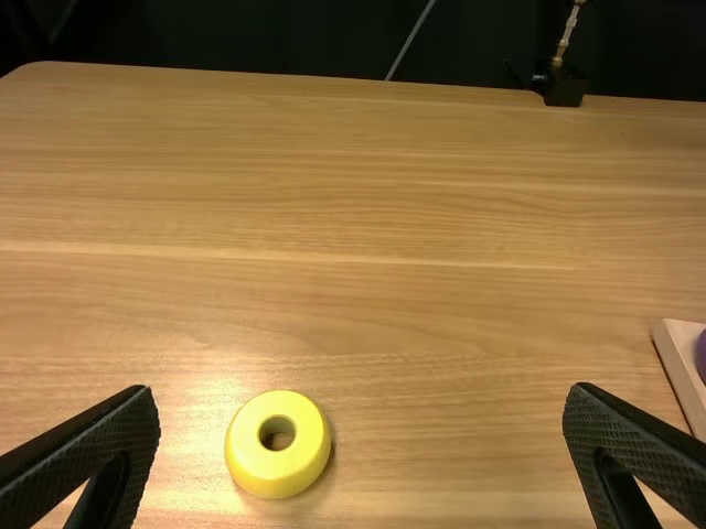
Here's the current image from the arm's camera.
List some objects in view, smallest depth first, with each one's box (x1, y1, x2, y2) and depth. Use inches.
1. yellow ring: [225, 390, 331, 499], 7.1 in
2. wooden board: [653, 320, 706, 442], 9.8 in
3. black metal clamp: [531, 0, 589, 107], 20.9 in

